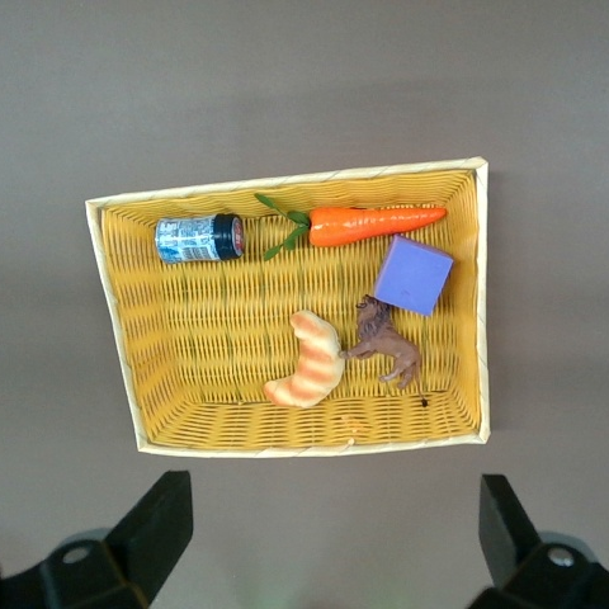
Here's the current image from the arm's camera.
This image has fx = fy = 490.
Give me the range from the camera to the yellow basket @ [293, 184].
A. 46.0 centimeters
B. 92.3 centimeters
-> A.
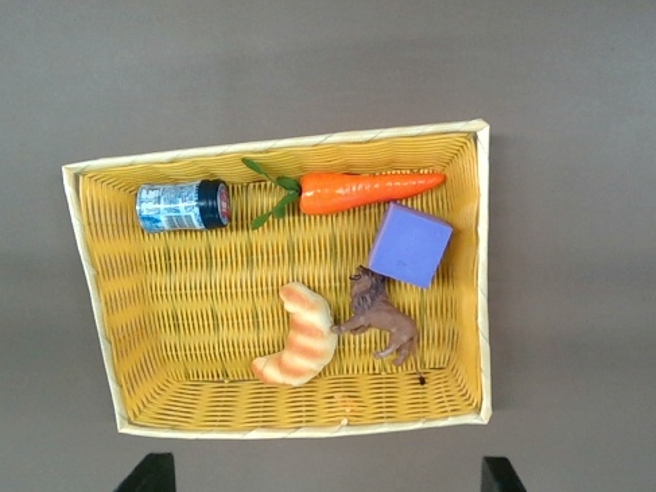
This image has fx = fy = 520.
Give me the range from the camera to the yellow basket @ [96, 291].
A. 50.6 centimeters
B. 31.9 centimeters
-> A.
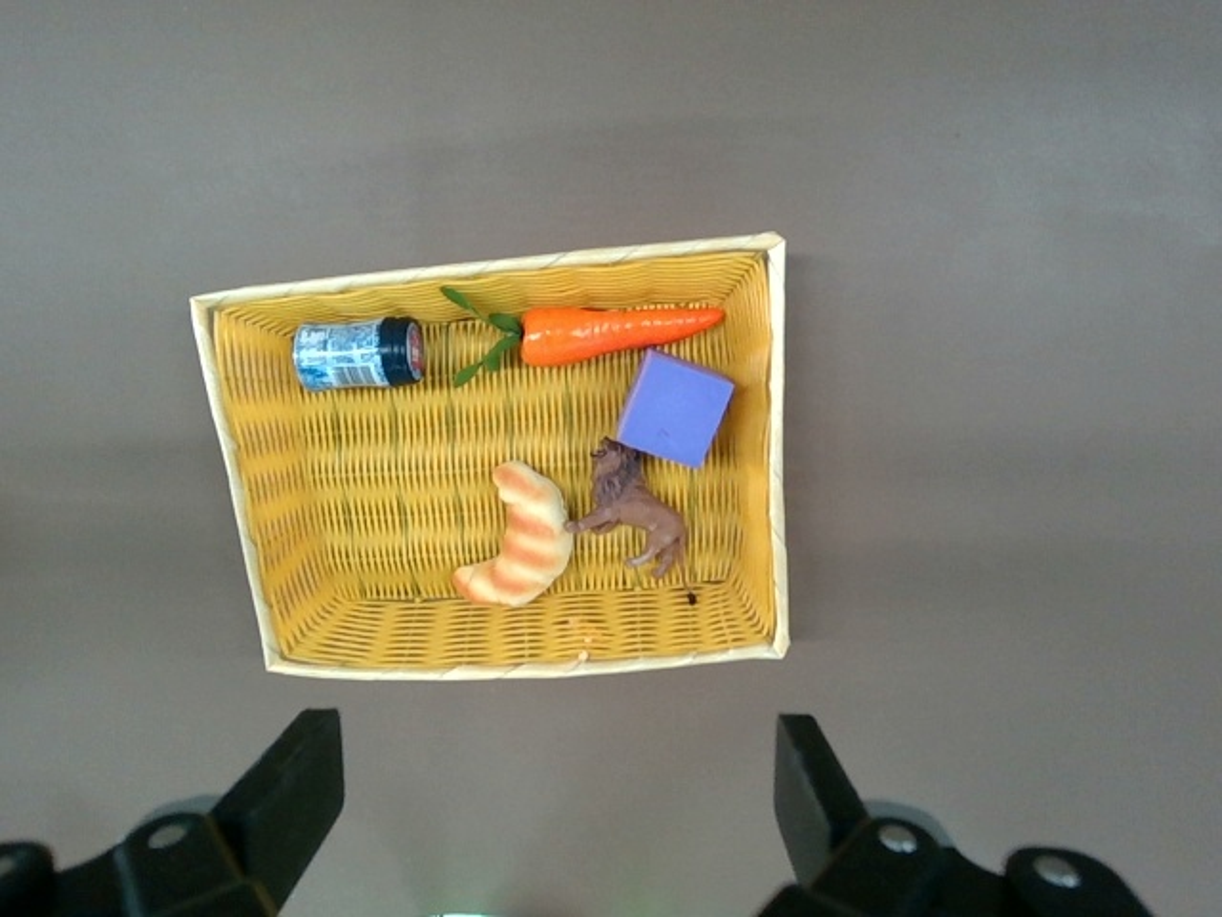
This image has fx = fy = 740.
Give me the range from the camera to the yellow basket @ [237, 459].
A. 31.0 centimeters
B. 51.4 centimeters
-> B.
